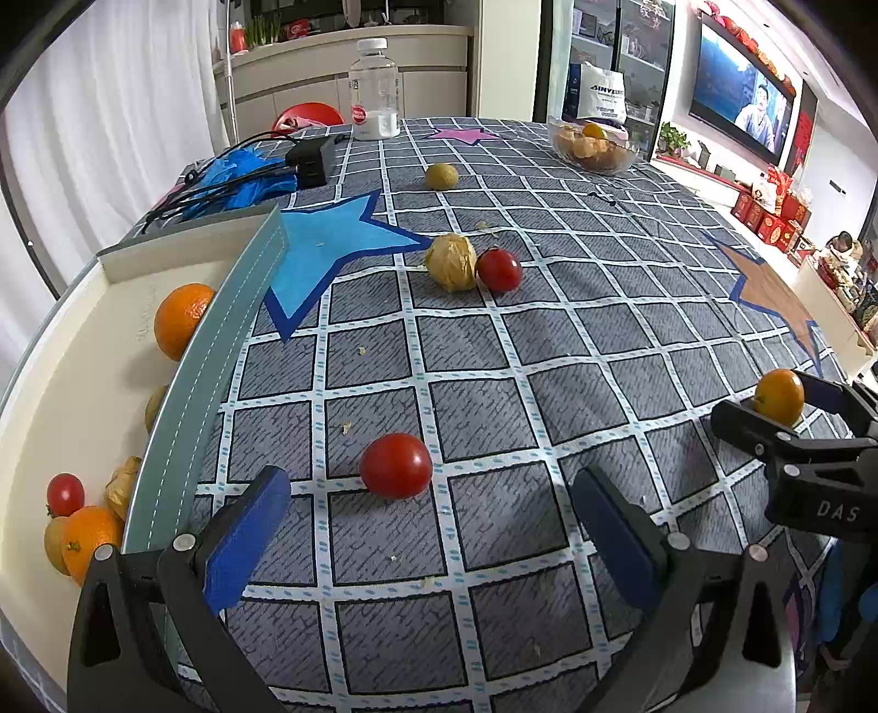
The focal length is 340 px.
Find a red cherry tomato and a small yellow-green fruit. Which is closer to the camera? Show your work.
Red cherry tomato: pixel (397, 465), depth ≈ 9.8 cm
Small yellow-green fruit: pixel (440, 176), depth ≈ 24.4 cm
Depths: 9.8 < 24.4
Closer: red cherry tomato
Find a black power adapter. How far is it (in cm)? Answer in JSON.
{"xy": [310, 159], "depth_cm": 25.0}
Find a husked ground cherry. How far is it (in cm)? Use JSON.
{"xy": [451, 267], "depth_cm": 15.8}
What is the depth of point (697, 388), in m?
0.13
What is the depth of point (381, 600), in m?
0.09
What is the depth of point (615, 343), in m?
0.15
